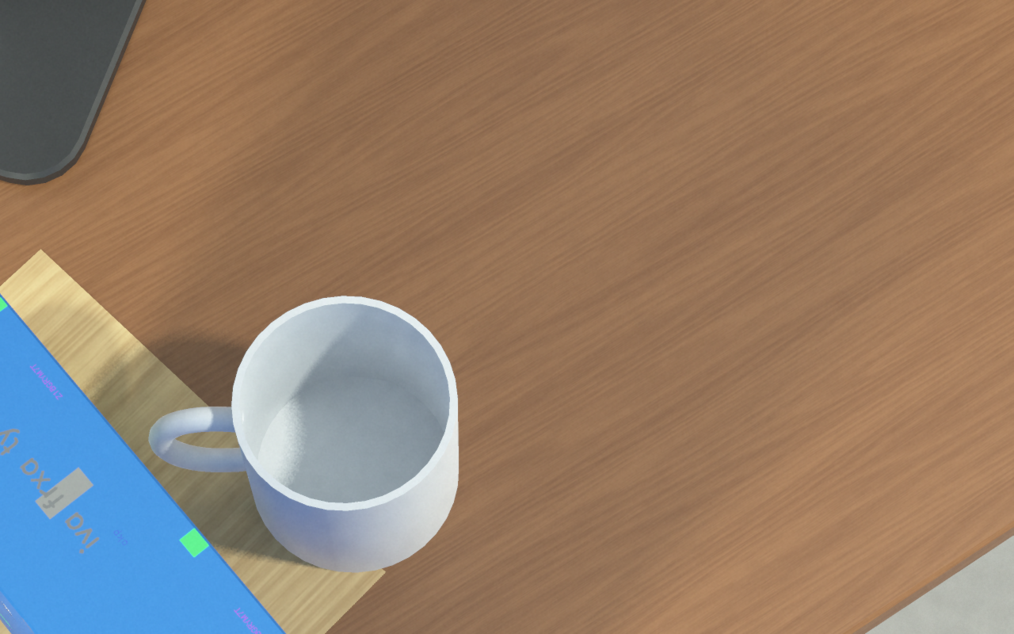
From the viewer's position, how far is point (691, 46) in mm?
1183

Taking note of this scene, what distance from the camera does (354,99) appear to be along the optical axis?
117.2 cm

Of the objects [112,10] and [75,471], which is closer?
[75,471]

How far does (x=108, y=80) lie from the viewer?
1.16 meters

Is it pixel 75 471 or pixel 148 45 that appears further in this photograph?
pixel 148 45

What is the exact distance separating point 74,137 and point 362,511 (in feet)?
0.81

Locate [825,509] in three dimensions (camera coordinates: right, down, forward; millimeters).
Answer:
(134, 81, 1110)

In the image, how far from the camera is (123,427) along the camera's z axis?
44.00 inches

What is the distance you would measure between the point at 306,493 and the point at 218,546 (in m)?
0.04

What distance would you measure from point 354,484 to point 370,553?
44 millimetres

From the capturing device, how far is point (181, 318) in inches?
44.70

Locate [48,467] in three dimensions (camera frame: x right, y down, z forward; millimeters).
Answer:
(-136, 45, 786)

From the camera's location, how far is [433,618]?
1.09 metres

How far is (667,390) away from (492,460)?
3.19 inches

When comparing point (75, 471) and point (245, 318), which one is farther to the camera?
point (245, 318)

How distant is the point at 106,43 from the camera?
1169 millimetres

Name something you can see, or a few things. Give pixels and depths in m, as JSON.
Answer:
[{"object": "mug", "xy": [337, 433], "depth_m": 1.114}]

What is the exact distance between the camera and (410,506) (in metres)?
1.03
